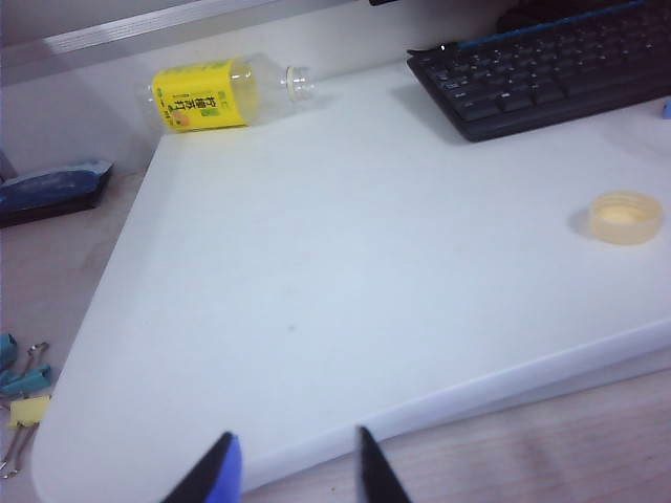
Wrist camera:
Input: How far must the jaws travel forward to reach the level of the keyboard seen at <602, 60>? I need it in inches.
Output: The keyboard seen at <602, 60>: 13.4 inches.
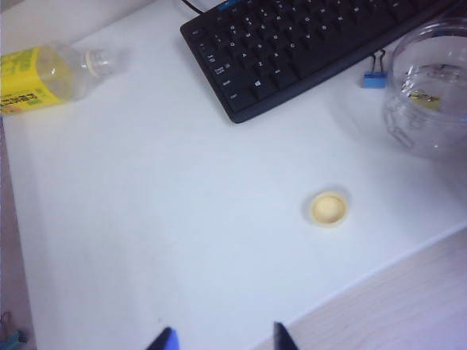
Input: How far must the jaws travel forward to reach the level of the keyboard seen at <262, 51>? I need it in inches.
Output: The keyboard seen at <262, 51>: 13.6 inches.
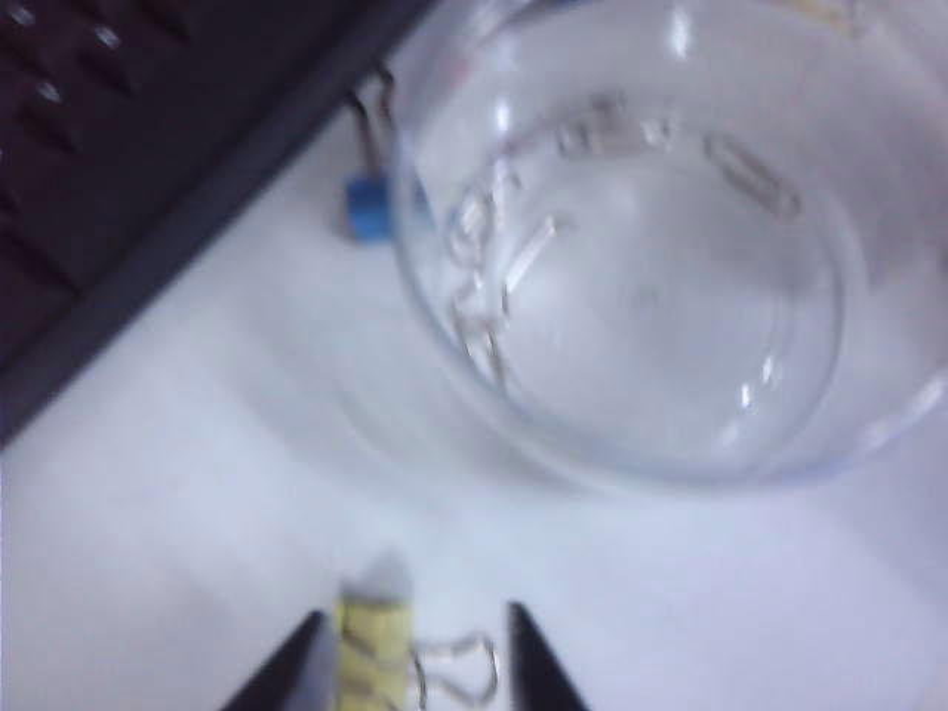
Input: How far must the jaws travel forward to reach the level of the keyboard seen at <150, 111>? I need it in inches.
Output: The keyboard seen at <150, 111>: 4.1 inches.
